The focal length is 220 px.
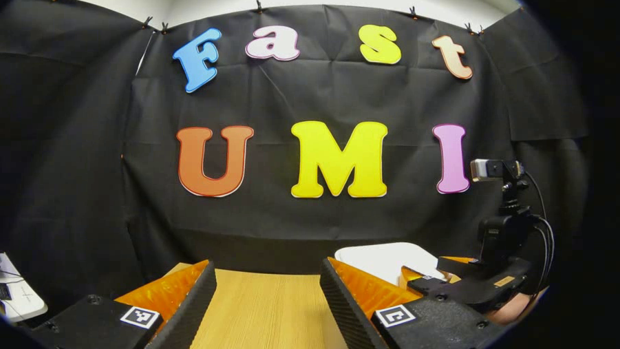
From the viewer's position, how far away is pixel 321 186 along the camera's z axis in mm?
771

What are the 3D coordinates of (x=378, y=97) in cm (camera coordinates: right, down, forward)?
(27.2, -33.0, 77.3)

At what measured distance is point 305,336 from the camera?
15.95 inches

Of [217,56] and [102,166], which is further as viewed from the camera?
[217,56]

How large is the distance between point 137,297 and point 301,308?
23.73 inches

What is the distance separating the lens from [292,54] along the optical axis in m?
0.740

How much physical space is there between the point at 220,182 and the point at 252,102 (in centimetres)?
35.3

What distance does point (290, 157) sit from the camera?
0.759 m

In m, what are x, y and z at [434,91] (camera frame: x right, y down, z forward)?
(0.543, -0.384, 0.760)

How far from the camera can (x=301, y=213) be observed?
0.766 metres

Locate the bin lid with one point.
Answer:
[385,258]

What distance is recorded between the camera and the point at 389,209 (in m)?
0.790

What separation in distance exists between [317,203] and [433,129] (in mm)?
570

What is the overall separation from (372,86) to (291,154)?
43.4 cm

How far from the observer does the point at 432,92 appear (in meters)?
0.762

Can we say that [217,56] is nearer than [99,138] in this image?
No

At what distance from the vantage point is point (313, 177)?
766 mm
